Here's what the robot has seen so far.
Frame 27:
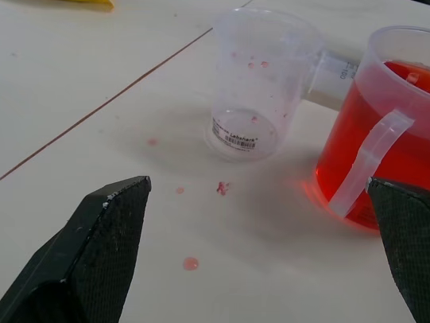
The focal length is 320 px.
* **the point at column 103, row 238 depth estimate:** 68 mm.
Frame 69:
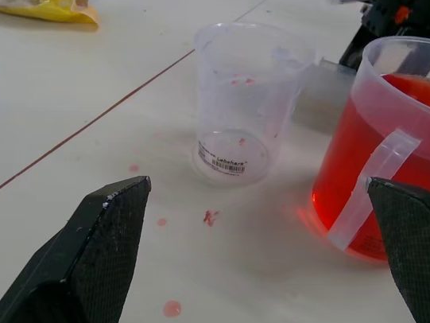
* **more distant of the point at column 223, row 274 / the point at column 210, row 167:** The point at column 210, row 167.
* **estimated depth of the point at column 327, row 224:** 195 mm.
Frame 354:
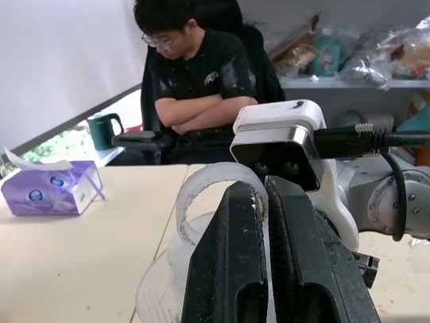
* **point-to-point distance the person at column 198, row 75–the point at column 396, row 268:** 865 mm.
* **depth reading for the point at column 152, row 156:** 1073 mm.
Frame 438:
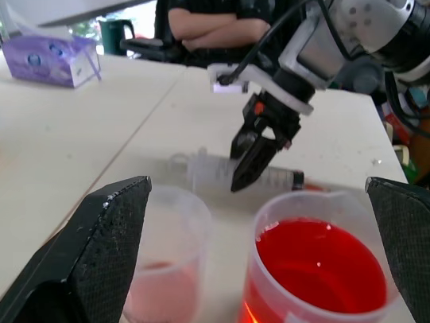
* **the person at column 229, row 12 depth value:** 1012 mm.
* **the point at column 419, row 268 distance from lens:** 71 mm.
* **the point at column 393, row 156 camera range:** 455 mm.
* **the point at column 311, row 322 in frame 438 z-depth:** 156 mm.
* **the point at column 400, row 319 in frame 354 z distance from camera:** 299 mm.
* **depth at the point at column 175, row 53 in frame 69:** 350 mm.
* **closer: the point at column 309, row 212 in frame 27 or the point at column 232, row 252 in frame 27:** The point at column 232, row 252 in frame 27.
